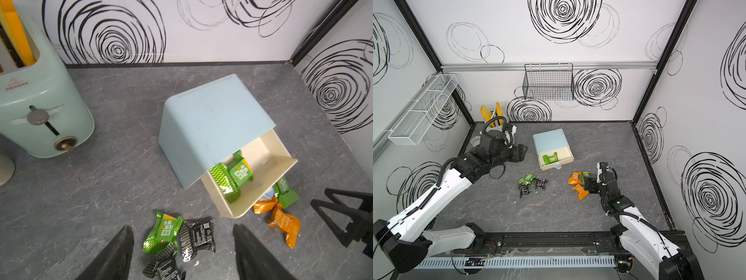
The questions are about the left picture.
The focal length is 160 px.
If we only count the gripper's forward direction, how far is the mint-green toaster near (33, 97) from the fingertips, in m?
Answer:
~0.161 m
From the wrist camera's point of view, how high or low is the mint-green toaster near (33, 97) relative to the gripper's aim, in m?
Answer:
up 0.041 m
Compared with the jaws, is the mint-green toaster near (33, 97) on the left or the right?
Answer:
left
